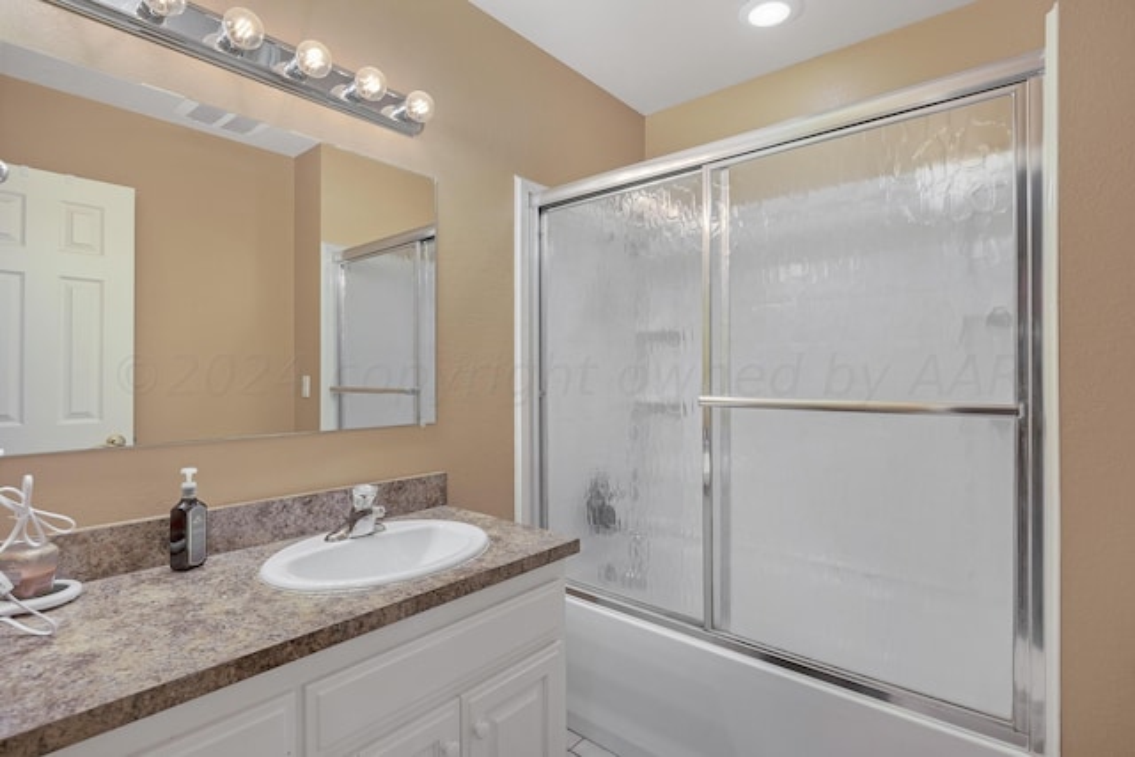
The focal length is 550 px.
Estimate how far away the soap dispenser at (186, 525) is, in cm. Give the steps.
Edge pixels: (189, 467), (187, 570)
Actual size ≈ 21.4 cm
Size in pixels = sqrt((189 - 187)^2 + (570 - 467)^2) = 103 px
Depth = focal length * actual size / size in pixels = 550 * 21.4 / 103 = 114.3 cm
